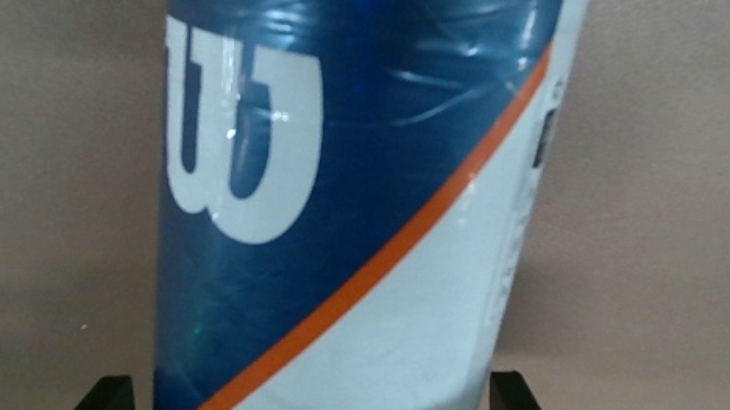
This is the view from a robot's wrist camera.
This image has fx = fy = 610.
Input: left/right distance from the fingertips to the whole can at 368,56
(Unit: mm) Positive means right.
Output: 12
